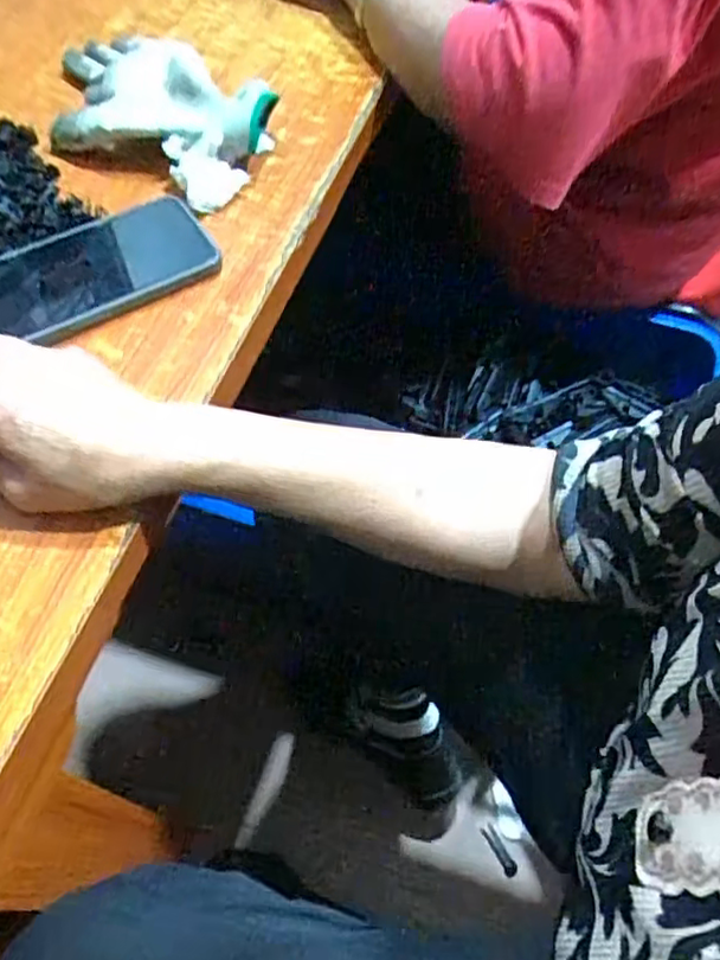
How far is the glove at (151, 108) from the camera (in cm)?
50.7
